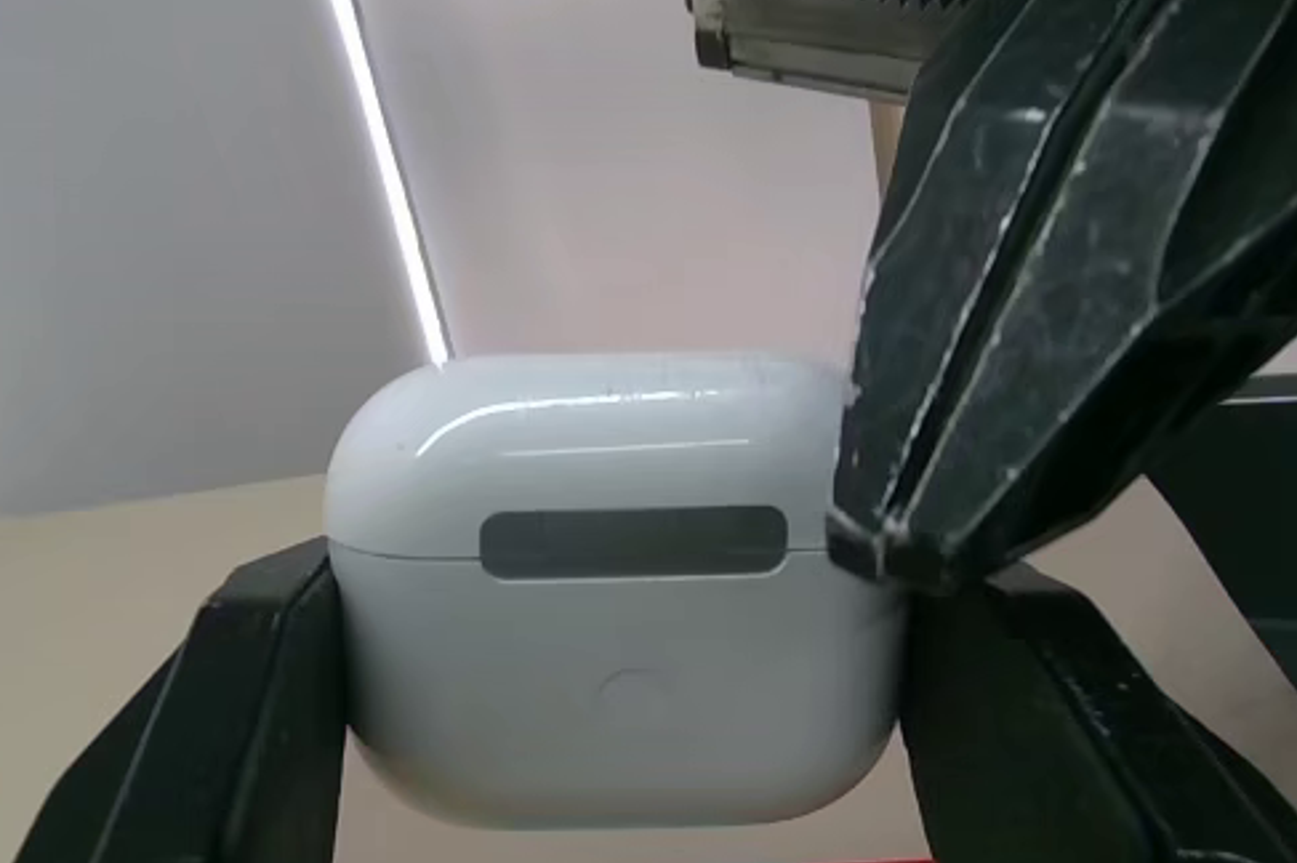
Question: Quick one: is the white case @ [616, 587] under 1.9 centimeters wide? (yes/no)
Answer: No

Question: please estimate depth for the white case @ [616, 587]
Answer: Roughly 8.4 centimeters

